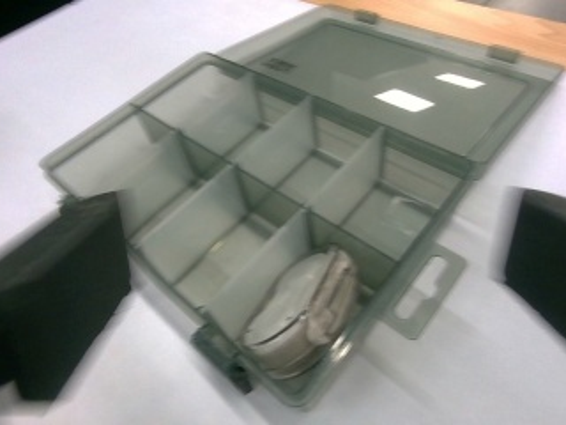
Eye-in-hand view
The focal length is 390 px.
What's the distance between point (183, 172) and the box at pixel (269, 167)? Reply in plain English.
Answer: About 0.056 meters, straight-line.
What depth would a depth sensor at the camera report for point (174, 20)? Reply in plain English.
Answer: Roughly 0.396 meters.
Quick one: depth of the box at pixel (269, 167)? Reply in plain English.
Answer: Estimated at 0.222 meters.
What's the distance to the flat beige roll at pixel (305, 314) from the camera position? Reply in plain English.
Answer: About 0.144 meters from the camera.
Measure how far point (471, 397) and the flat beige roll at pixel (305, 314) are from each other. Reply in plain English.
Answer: ~0.079 meters
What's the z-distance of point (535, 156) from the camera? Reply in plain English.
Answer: Close to 0.224 meters.
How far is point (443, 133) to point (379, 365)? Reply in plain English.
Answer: They're about 0.152 meters apart.
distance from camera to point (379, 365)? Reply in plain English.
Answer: Around 0.168 meters.
